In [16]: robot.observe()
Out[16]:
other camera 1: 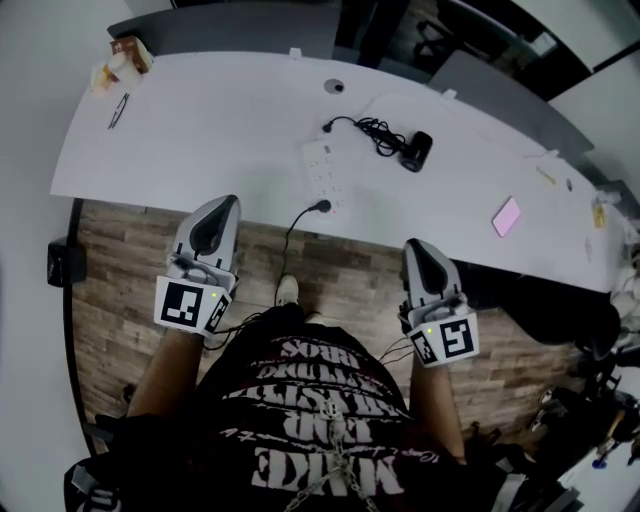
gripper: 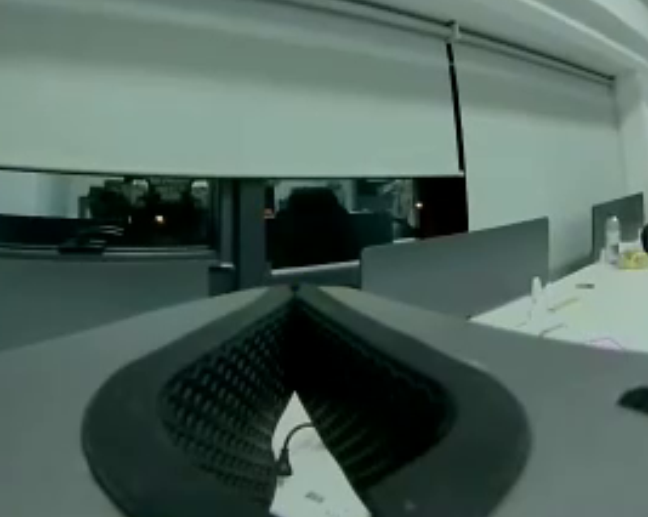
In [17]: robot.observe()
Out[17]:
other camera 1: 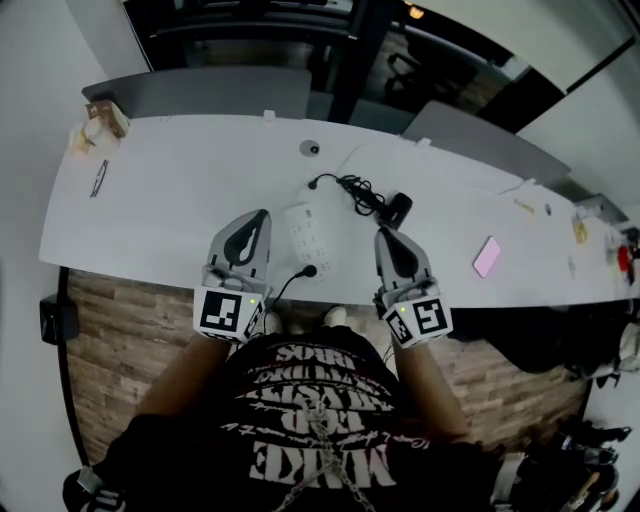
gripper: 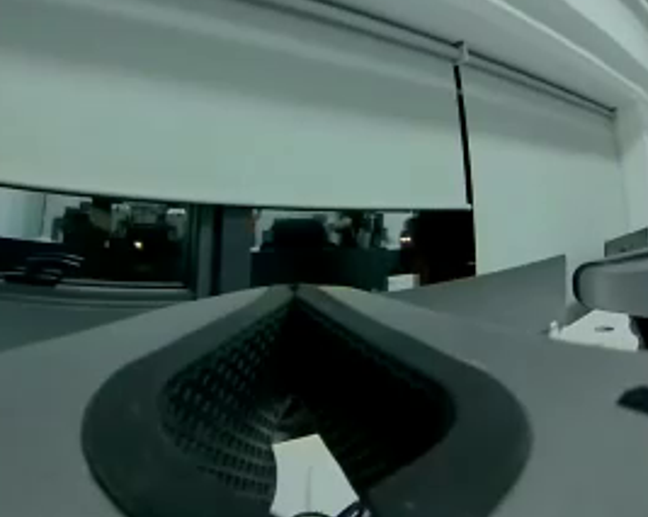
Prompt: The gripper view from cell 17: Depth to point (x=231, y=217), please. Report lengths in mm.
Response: Along the camera's viewing axis, point (x=231, y=217) is 857 millimetres out.

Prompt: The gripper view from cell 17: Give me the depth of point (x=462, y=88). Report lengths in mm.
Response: Along the camera's viewing axis, point (x=462, y=88) is 1212 millimetres out.

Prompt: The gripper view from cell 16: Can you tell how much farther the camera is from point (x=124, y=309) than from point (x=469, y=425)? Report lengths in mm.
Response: Relative to the camera, point (x=124, y=309) is deeper than point (x=469, y=425) by 552 millimetres.

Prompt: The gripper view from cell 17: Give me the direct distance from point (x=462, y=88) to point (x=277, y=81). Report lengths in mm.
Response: The distance from point (x=462, y=88) to point (x=277, y=81) is 756 millimetres.

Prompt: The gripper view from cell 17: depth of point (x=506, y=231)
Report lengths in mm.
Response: The z-distance from the camera to point (x=506, y=231) is 1362 millimetres.

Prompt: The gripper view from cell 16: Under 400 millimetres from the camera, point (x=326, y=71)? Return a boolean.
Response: false

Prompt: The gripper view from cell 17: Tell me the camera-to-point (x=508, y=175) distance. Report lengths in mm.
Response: The camera is separated from point (x=508, y=175) by 1368 millimetres.

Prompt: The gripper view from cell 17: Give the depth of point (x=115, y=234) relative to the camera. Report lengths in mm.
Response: From the lens, point (x=115, y=234) is about 794 millimetres away.

